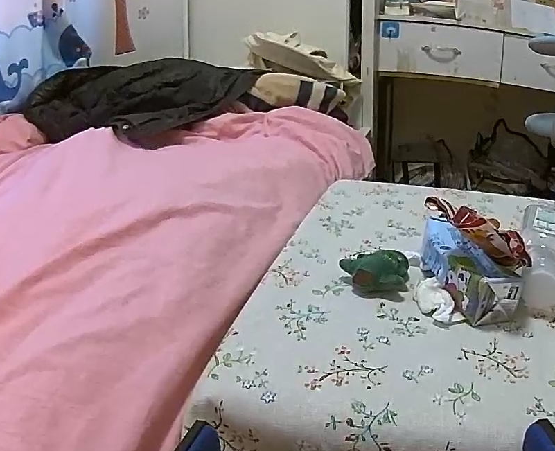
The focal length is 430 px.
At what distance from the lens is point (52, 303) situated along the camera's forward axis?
0.303m

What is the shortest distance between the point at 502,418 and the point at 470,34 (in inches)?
53.02

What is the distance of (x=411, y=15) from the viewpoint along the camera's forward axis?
4.251 feet

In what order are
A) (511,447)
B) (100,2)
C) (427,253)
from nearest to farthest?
1. (511,447)
2. (427,253)
3. (100,2)

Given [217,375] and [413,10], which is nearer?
[217,375]

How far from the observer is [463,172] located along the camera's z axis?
1637mm

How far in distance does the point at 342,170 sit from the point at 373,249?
33.0 centimetres

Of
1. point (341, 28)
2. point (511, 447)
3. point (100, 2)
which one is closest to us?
point (511, 447)

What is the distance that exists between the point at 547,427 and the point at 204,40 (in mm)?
1584

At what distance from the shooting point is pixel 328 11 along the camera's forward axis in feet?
4.240

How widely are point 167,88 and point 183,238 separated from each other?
702 millimetres

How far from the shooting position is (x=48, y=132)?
1.125m

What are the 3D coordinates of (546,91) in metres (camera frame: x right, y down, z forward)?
(0.864, -0.503, 1.198)

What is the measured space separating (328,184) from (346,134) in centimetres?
22.4

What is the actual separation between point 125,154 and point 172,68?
54.6cm

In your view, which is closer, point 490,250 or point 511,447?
point 511,447

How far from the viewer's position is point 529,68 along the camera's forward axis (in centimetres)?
118.8

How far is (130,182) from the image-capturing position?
1.702 feet

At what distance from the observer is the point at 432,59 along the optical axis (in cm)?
128.8

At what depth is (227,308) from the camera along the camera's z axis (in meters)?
0.349

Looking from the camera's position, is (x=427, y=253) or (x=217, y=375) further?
(x=427, y=253)

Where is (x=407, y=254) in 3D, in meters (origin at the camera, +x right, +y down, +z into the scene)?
(0.136, 0.029, 0.435)

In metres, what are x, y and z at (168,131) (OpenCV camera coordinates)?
(-0.212, -0.182, 0.790)
